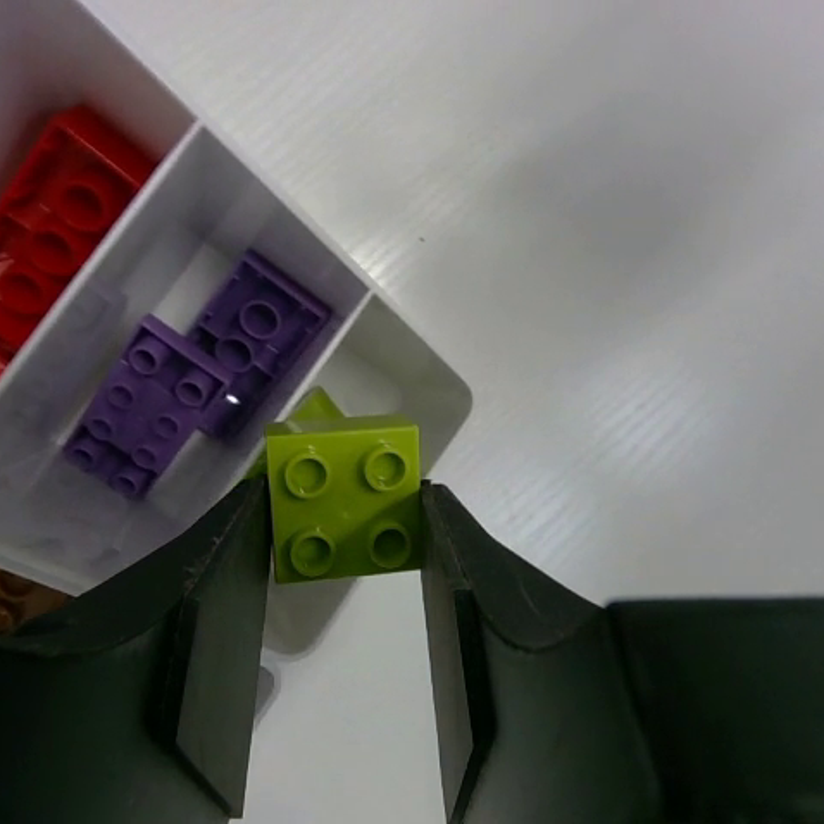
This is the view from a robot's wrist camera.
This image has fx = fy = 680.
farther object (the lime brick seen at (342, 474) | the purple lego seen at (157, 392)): the purple lego
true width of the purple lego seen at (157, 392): 0.030m
